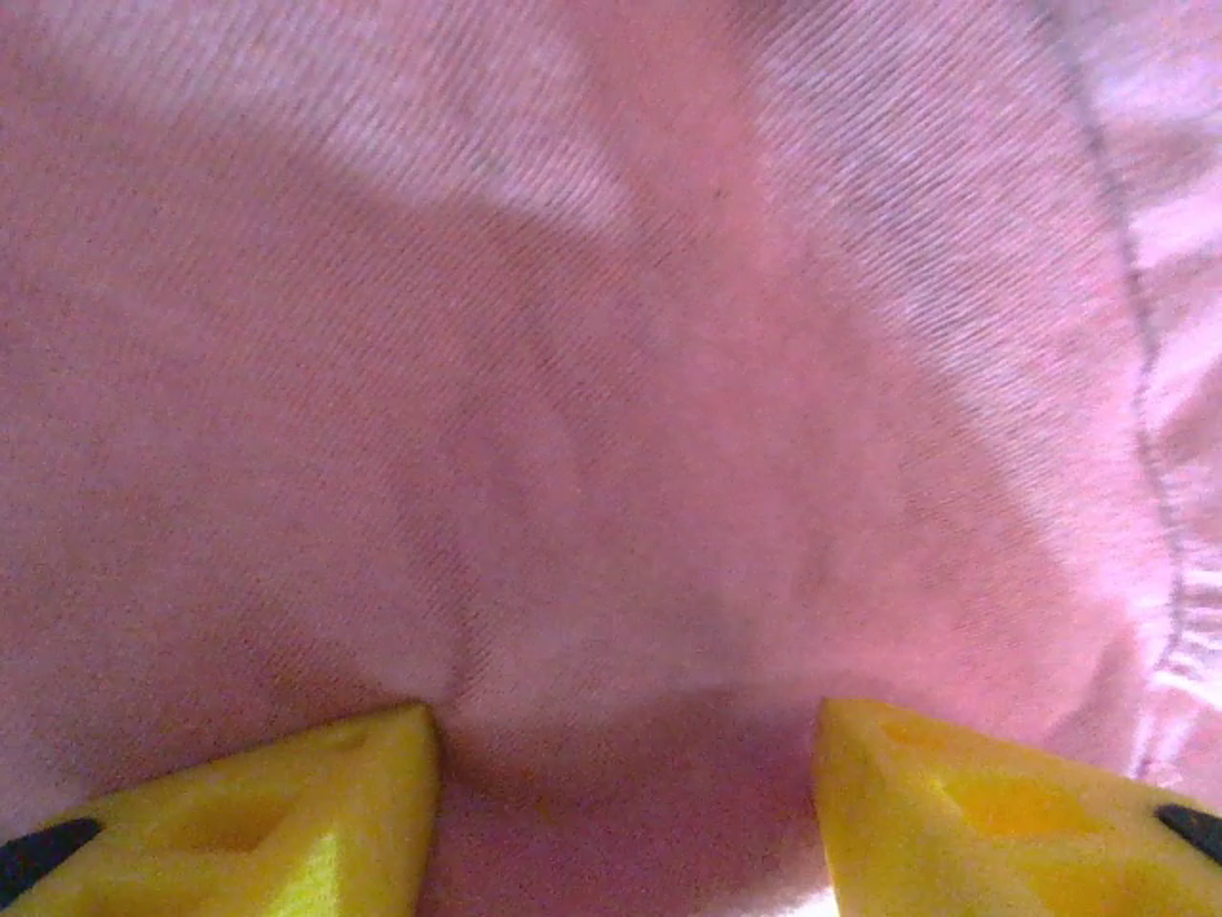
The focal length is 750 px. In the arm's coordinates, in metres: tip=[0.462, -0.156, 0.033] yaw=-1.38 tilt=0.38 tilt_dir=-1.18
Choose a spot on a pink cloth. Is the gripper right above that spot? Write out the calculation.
Pink cloth: at (621, 383)
Where the gripper would land: (624, 737)
Error right in the image ≈ 0.001 m
Error up in the image ≈ 0.046 m
Image right, in the arm's axes = (cos(yaw), sin(yaw)) = (cos(-1.38), sin(-1.38)) = (0.190, -0.982)
Image up, in the arm's axes = (-sin(yaw), cos(yaw)) = (0.982, 0.190)
Move = error right × image right + error up × image up = 0.001 × (0.190, -0.982) + 0.046 × (0.982, 0.190) = (0.045, 0.008) m
New position = tip + move = (0.462, -0.156) + (0.045, 0.008) = (0.507, -0.148) m
Length of the move = √(0.045² + 0.008²) = 0.046 m
Lined up (within 0.02 m)? 0.046 ≥ 0.02, so no
